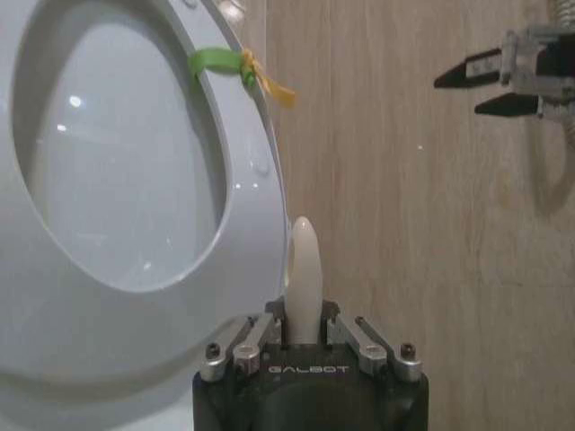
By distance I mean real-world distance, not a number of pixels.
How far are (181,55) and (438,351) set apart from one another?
55.8cm

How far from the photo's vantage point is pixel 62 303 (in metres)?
0.205

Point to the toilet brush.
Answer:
(302, 261)

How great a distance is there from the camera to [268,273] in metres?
0.350

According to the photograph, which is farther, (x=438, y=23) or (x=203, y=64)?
(x=438, y=23)

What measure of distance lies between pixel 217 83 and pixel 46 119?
0.629 feet

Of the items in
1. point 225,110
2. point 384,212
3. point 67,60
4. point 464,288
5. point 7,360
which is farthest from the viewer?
point 384,212

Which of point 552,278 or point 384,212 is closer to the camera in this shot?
point 552,278

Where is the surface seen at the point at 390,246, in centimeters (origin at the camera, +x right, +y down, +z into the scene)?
(20.9, 4.4, 60.5)

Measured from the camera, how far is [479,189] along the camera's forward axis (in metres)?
0.504

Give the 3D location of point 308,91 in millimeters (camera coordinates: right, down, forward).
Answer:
(51, -266, 811)

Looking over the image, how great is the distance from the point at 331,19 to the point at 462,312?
0.619m

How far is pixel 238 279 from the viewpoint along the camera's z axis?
0.323 m

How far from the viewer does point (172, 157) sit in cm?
36.4

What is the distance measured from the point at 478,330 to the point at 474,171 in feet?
0.675

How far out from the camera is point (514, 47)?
0.247 metres

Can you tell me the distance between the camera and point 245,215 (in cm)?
34.7

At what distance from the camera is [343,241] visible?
26.89 inches
